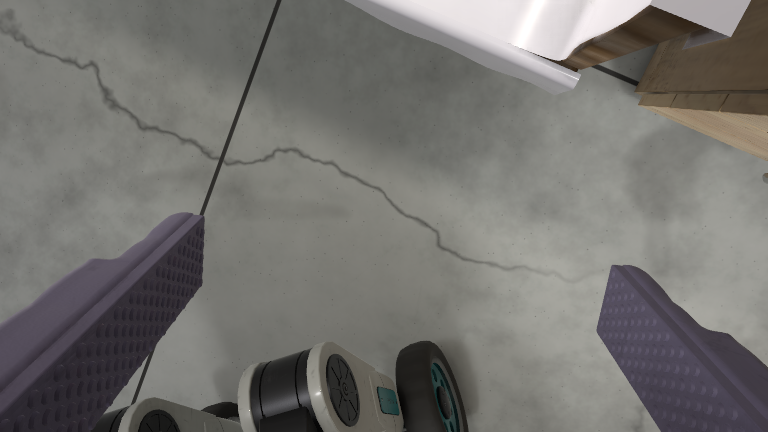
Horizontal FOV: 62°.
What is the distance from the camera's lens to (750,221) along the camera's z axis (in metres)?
1.013

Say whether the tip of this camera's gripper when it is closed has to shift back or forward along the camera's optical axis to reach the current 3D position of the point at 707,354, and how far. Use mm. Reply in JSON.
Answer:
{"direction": "back", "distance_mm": 59}

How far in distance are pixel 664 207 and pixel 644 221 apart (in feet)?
0.122

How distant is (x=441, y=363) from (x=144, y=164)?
0.648 metres

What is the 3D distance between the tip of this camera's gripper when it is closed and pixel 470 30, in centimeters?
17.1

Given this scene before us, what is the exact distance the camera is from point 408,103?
107.9 cm

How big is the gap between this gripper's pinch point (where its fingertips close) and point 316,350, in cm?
56.1

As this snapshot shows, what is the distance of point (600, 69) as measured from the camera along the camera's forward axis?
101.3 centimetres

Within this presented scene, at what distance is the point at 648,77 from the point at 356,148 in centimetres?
47.4

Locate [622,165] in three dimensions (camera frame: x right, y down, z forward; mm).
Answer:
(382, -81, 1033)

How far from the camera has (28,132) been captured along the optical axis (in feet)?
4.010

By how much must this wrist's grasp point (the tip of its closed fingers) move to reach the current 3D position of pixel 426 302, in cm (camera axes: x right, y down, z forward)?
(6.8, 13.4, 92.9)

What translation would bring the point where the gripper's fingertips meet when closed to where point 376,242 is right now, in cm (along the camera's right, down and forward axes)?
(-2.0, 2.8, 92.6)

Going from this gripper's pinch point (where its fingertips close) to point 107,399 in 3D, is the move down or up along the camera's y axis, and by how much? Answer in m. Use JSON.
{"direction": "down", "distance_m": 0.021}

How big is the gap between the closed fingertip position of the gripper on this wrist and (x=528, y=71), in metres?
0.180

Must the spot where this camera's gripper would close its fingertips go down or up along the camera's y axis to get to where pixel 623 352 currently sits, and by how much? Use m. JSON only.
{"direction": "down", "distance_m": 0.021}

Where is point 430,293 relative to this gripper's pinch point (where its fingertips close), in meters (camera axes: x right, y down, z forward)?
(0.075, 0.117, 0.925)

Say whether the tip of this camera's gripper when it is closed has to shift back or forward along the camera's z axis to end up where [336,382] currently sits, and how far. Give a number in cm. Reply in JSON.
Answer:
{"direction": "forward", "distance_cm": 53.9}

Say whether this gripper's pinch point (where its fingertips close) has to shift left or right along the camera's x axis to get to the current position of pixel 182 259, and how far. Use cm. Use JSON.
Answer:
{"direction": "left", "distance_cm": 6.3}

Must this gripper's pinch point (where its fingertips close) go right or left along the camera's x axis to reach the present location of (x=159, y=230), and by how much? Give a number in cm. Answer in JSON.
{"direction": "left", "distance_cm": 7.1}
